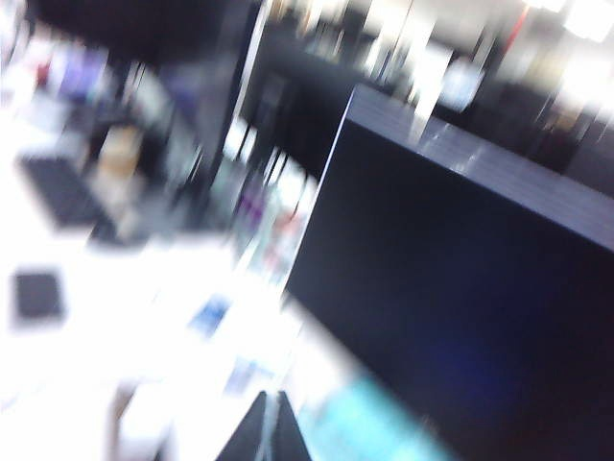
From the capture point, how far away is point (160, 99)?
1241 millimetres

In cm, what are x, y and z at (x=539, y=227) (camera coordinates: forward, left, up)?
(38.6, -20.0, 0.2)

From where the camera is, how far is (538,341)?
0.400 m

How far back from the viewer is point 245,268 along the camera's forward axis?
1.003 metres

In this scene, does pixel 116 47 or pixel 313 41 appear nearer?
pixel 313 41

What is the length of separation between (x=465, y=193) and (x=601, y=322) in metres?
0.158

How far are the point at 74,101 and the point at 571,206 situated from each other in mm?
1335

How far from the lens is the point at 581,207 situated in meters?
0.389

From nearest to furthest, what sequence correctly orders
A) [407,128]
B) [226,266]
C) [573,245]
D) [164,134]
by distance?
1. [573,245]
2. [407,128]
3. [226,266]
4. [164,134]

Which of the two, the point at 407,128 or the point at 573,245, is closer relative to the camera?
the point at 573,245

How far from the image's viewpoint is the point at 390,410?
24.85 inches

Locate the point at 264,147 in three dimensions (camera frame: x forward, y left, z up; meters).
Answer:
(1.157, 0.128, 0.216)

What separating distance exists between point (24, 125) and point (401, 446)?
1.325m

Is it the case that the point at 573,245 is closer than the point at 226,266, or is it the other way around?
the point at 573,245

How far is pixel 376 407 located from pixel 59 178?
923mm

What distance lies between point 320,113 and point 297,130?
8.4 centimetres

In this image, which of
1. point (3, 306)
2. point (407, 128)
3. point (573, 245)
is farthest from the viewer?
point (3, 306)

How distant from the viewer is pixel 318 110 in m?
1.008

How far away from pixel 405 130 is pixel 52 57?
1356 mm

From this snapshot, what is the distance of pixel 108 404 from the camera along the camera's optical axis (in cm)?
61.5

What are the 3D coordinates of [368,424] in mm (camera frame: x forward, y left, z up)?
(597, -77, -267)

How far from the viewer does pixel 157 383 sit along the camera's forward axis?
0.669 metres

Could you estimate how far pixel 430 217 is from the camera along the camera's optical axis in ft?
1.514
